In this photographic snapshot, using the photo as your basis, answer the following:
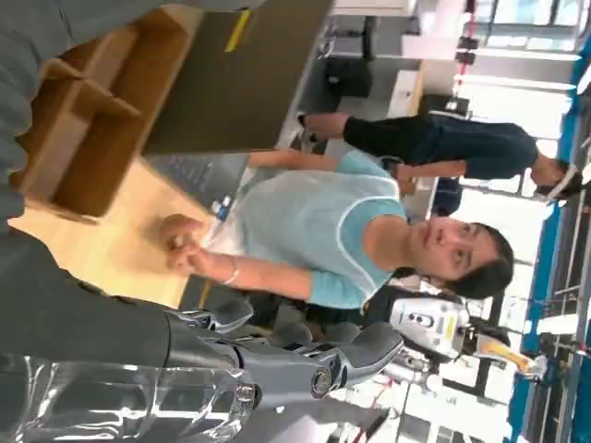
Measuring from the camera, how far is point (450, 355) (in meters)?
1.977

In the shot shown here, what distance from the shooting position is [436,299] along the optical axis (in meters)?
2.075

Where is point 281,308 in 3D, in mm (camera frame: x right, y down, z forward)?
(-107, 650, 2970)

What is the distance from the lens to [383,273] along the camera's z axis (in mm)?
970

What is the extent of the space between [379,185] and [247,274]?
1.381ft

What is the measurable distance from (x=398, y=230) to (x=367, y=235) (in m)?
0.075

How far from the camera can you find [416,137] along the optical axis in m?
2.083

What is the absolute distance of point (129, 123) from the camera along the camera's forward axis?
344 millimetres

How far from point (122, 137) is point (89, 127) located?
0.047m

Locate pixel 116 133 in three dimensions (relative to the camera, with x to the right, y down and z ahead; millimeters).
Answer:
(-155, -76, 345)

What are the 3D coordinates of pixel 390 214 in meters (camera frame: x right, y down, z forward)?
(0.233, -0.017, 0.986)

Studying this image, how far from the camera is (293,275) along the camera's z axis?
35.28 inches

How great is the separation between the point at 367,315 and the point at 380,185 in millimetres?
1300

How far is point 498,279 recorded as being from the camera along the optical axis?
0.833 m

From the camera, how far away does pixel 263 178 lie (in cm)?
108.1

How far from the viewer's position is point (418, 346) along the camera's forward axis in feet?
6.647

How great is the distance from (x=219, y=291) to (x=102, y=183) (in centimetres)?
191.0

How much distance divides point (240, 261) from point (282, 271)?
129 millimetres
